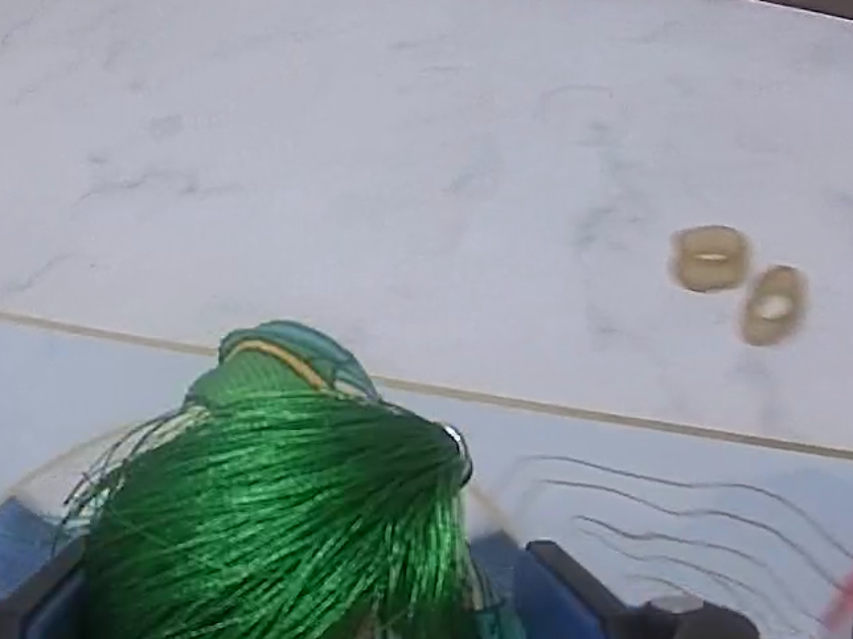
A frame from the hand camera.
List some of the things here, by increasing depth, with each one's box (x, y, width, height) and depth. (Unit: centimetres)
beige tape roll: [741, 265, 67, 82]; 37.4 cm
beige tape roll: [670, 225, 80, 67]; 38.2 cm

